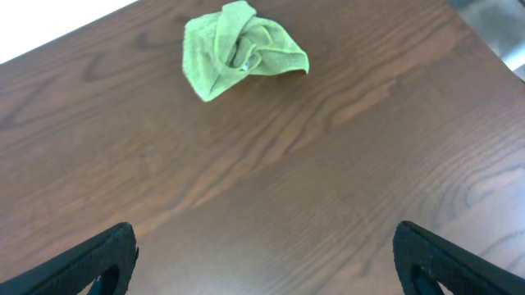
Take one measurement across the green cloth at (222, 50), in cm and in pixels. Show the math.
True size ≈ 15.2 cm
Edges: (183, 62), (285, 32)
Size in the image = √((285 - 183)² + (62 - 32)²) = 106 px
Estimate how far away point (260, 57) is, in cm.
37.4
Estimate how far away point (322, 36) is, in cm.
41.4
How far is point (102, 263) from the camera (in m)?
0.081
